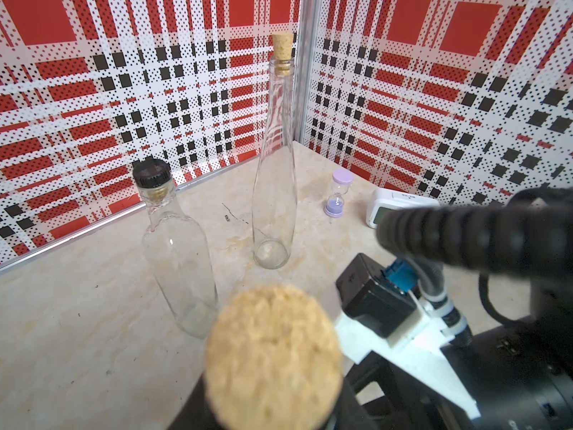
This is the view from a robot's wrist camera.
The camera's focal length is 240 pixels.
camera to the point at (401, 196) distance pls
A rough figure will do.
Around 20 inches
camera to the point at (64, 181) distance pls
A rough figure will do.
Around 18 inches
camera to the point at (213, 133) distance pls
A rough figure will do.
Around 25 inches
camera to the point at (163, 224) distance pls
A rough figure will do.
Around 9 inches
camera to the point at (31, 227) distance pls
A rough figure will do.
Around 18 inches
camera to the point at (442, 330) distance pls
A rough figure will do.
Around 6 inches
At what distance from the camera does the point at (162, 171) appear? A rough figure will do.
Around 8 inches
